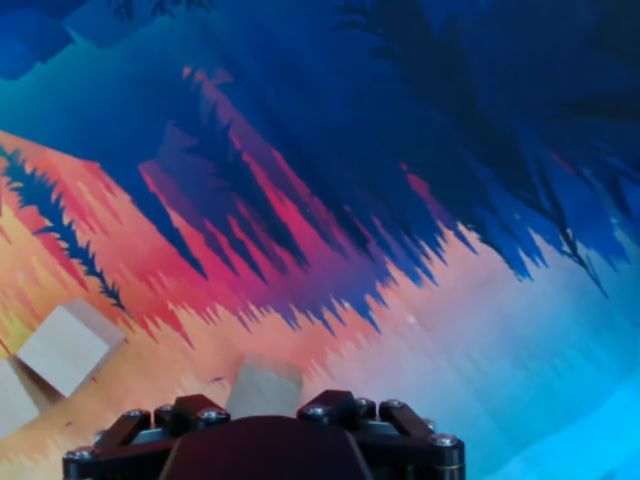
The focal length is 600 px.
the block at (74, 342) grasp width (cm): 3.3
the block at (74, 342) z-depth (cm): 26.9
